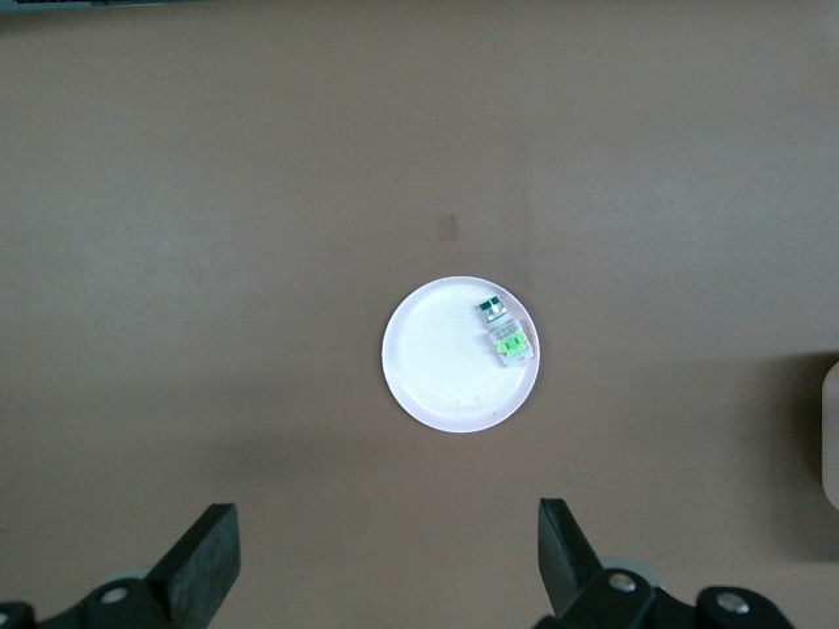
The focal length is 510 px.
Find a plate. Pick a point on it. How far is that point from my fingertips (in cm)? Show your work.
Where the fingertips would meet: at (391, 512), depth ≈ 16.4 cm
Plate: at (447, 376), depth ≈ 60.6 cm
Ahead = object depth - fingertip depth = 60.6 - 16.4 = 44.2 cm
Right of the fingertips ≈ 3.9 cm
Down from the fingertips ≈ 0.5 cm
Straight-line distance = √(ahead² + right² + down²) = √(44.2² + 3.9² + 0.5²) = 44.4 cm
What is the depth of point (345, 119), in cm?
59.5
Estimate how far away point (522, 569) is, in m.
0.62
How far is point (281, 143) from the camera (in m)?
0.60
